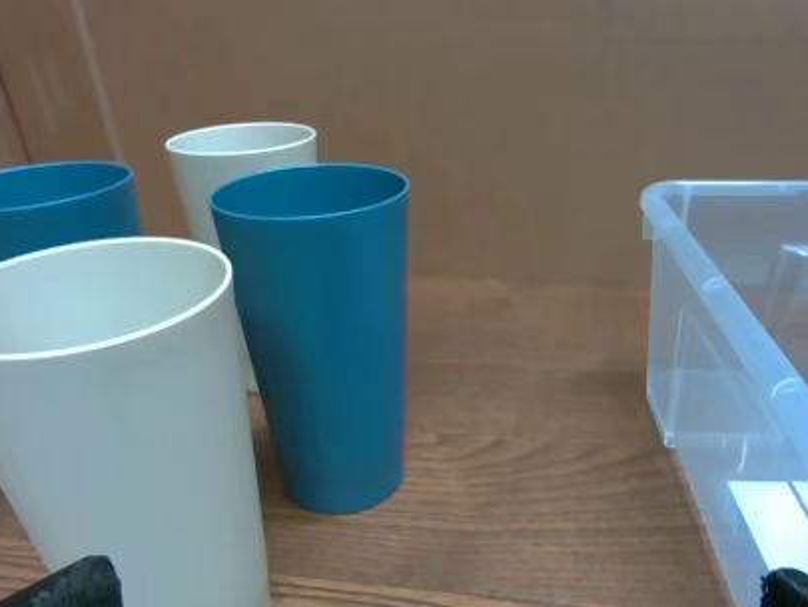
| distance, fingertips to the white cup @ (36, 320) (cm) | 20 |
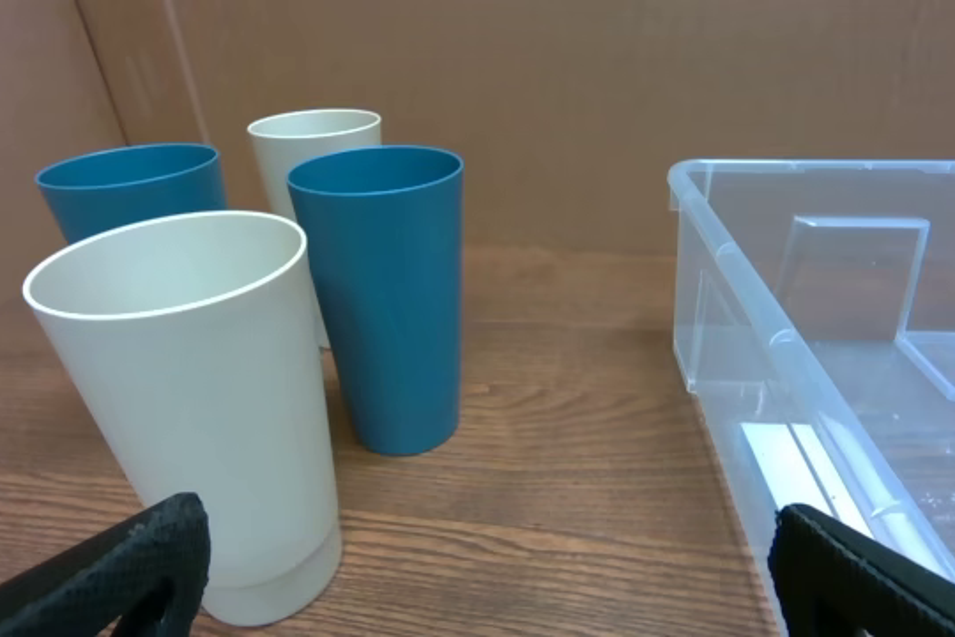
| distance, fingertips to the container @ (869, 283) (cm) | 42 |
